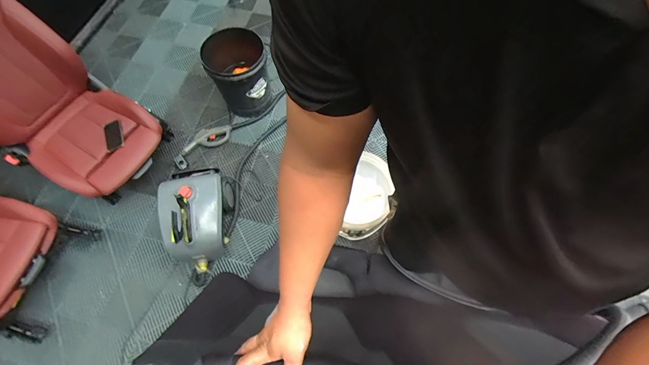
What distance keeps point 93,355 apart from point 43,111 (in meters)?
1.186

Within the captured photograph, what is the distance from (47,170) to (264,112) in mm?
1050

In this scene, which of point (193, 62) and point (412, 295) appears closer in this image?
point (412, 295)

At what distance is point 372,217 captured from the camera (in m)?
1.285

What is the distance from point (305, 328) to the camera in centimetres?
44.3

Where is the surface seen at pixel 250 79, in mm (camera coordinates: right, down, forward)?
(-373, -522, 1462)

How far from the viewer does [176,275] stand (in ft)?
4.321

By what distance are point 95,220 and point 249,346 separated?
4.471ft

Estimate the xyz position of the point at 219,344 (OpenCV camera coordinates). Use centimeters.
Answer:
(-24.2, 37.4, 66.8)

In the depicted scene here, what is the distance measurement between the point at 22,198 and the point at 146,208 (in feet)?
2.072

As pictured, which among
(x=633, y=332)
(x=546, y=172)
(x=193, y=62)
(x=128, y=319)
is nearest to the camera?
(x=546, y=172)

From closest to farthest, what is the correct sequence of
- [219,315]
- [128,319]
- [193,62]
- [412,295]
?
1. [219,315]
2. [412,295]
3. [128,319]
4. [193,62]

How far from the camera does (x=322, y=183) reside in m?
0.384

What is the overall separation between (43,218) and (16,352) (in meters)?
0.598

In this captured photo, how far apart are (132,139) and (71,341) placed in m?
0.917

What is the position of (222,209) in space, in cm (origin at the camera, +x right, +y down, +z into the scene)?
(-47.1, 12.4, 133.1)

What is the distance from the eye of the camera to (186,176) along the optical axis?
4.447 ft

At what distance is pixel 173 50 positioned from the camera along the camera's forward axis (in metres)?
2.230

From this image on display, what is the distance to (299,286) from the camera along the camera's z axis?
1.428ft

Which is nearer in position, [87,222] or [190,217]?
[190,217]

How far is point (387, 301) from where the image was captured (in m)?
1.116

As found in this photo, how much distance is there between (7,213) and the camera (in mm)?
1184

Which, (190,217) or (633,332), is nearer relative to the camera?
(633,332)
